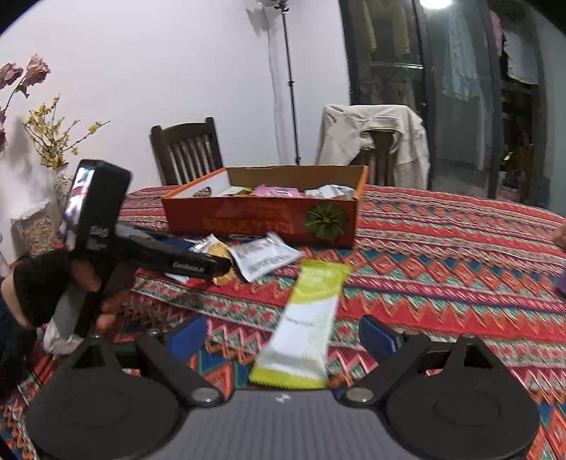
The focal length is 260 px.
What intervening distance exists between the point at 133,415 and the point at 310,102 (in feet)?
6.289

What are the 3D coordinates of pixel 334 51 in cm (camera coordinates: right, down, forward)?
(35.4, -143.0, 140.9)

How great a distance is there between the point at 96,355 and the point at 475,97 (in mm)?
2626

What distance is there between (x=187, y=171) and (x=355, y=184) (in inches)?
31.98

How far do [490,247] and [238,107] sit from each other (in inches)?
56.48

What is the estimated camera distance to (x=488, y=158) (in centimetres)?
153.6

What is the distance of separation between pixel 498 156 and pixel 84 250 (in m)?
2.252

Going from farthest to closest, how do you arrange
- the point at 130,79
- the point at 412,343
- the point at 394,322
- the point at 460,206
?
the point at 130,79
the point at 460,206
the point at 394,322
the point at 412,343

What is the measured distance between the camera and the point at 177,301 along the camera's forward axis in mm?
274

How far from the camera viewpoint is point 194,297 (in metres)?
0.279

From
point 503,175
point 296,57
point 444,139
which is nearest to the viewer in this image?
point 296,57

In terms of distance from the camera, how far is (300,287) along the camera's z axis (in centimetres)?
24.3

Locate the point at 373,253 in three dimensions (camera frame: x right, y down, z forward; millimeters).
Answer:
(115, -3, 328)

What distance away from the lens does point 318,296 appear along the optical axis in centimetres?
23.2

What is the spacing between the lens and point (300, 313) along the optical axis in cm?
21.6

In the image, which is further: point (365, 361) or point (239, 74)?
point (239, 74)

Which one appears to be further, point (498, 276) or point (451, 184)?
point (451, 184)

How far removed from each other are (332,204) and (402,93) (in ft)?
6.101

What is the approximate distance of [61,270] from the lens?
0.546 feet

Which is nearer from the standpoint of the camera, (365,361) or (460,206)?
(365,361)

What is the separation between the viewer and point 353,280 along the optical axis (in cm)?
28.2

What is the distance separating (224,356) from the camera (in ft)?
0.674

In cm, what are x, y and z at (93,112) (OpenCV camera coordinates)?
(-63.1, -47.4, 60.1)
